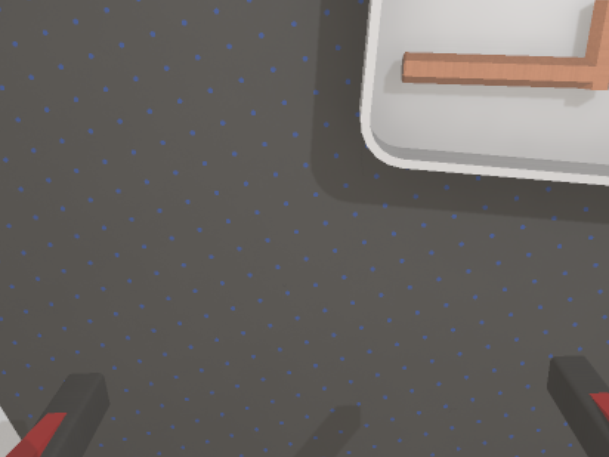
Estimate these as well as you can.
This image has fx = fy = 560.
[INFO] the hex key @ (x=528, y=67) depth value: 149mm.
[INFO] pixel (x=92, y=101) depth value: 172mm.
[INFO] the tray @ (x=543, y=19) depth from viewpoint: 151mm.
[INFO] camera range to pixel (x=46, y=224): 186mm.
